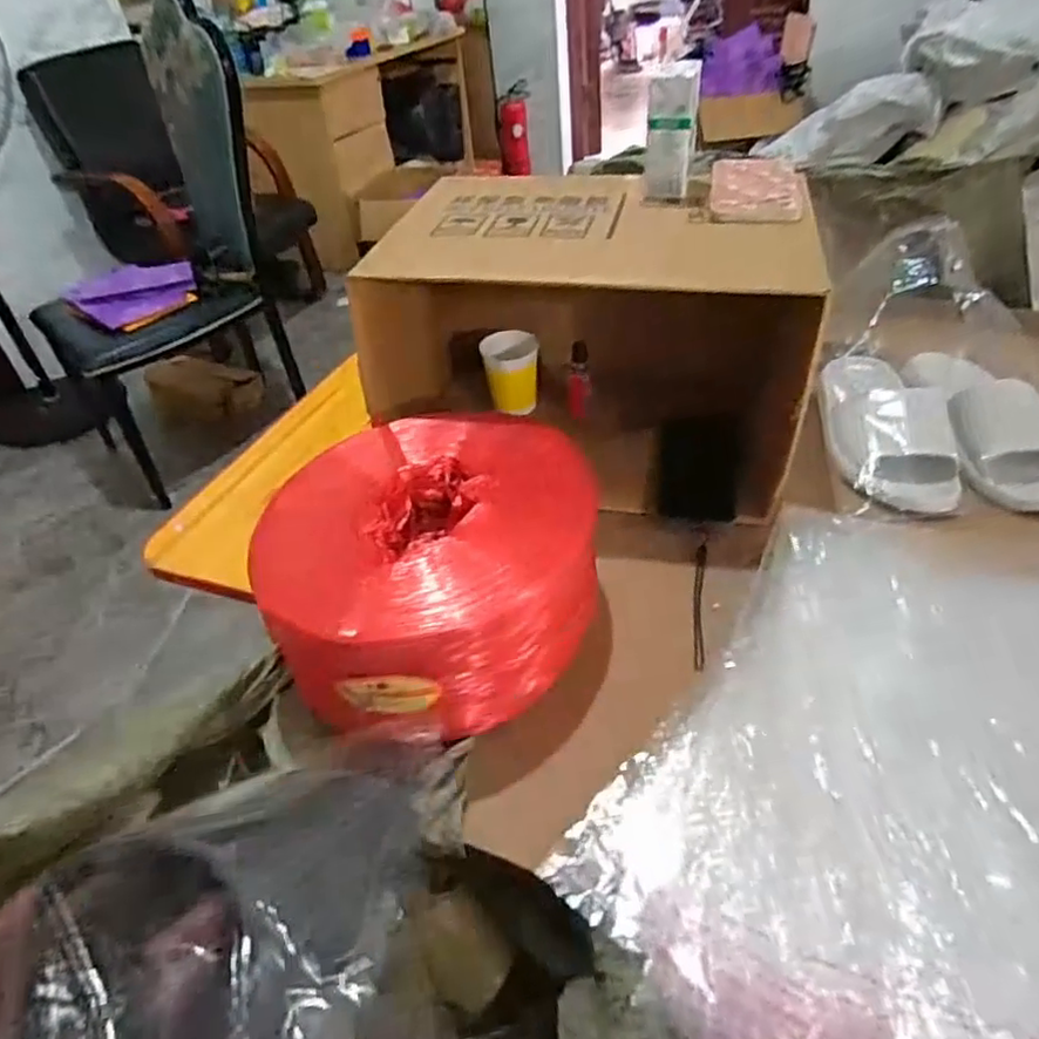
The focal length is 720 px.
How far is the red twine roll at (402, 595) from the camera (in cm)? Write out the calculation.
Endpoints: (247, 570), (597, 570)
True span ≈ 29.4 cm
Span in pixels = 597 - 247 = 350 px
Depth = focal length * true span / span in pixels = 720 * 29.4 / 350 = 60.5 cm
